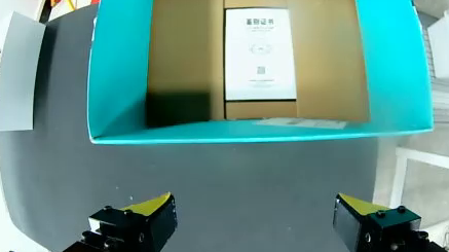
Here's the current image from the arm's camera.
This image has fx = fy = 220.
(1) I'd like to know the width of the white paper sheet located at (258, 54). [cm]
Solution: About 11.1cm across.
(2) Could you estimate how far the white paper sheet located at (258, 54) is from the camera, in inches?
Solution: Maybe 13.6in.
